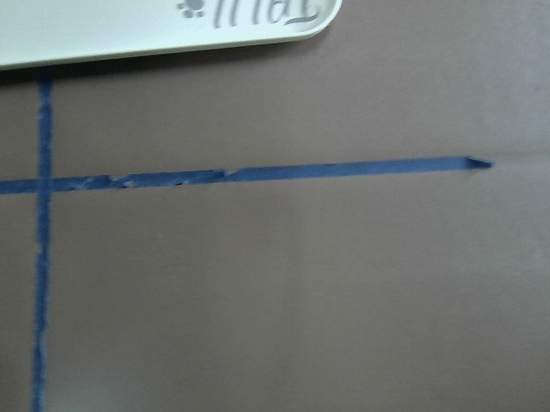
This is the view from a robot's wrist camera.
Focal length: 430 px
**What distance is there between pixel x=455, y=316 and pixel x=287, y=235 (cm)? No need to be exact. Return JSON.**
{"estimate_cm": 13}

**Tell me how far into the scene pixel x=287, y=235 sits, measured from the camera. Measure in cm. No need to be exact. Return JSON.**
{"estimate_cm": 31}

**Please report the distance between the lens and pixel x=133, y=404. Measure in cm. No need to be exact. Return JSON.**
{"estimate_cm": 29}

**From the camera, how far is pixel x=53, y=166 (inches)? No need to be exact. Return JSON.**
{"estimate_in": 12}

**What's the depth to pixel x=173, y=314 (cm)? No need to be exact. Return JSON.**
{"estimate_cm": 30}

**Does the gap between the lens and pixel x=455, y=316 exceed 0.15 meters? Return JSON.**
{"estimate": true}

